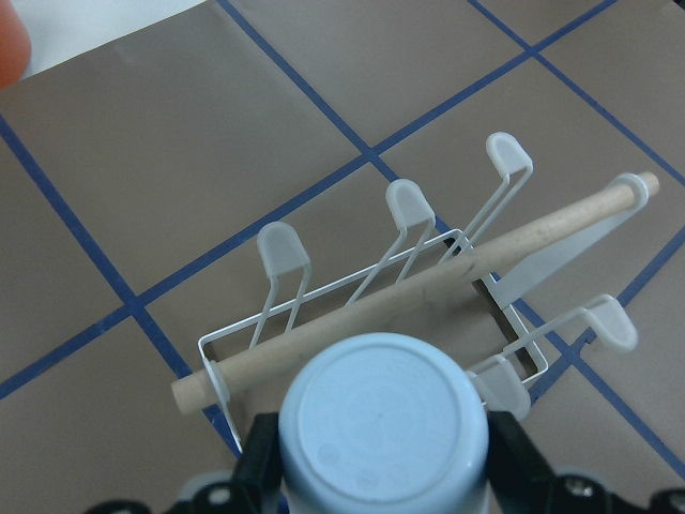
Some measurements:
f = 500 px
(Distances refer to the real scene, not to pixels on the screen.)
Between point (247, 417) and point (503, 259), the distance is 8.4 inches.
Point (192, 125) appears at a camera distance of 17.3 inches.
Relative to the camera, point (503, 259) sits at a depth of 8.7 inches.
